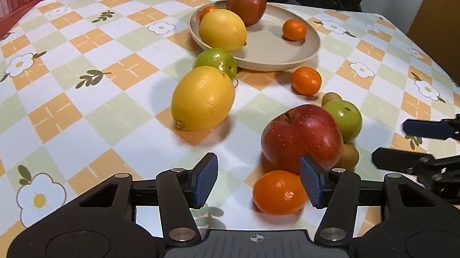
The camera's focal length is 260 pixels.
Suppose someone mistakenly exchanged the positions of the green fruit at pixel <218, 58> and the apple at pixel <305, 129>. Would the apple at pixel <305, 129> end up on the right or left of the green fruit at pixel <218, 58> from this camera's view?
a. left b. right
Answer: a
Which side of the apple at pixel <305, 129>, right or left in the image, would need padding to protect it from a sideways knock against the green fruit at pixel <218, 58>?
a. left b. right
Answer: a
